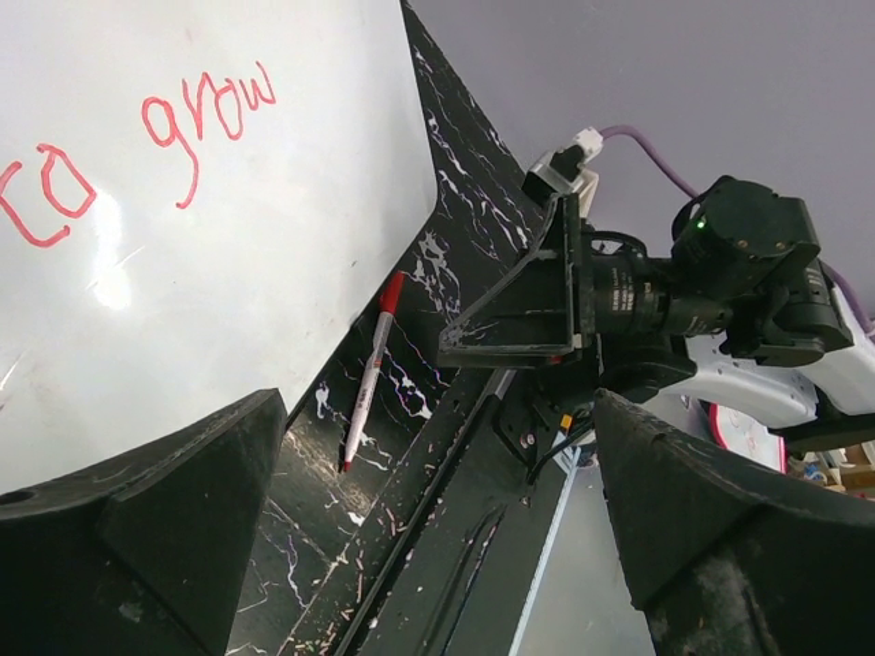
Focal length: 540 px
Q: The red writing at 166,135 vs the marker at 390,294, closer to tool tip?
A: the red writing
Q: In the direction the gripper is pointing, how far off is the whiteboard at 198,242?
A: 10.2 cm
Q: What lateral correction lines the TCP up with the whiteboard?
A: left 10.7 cm
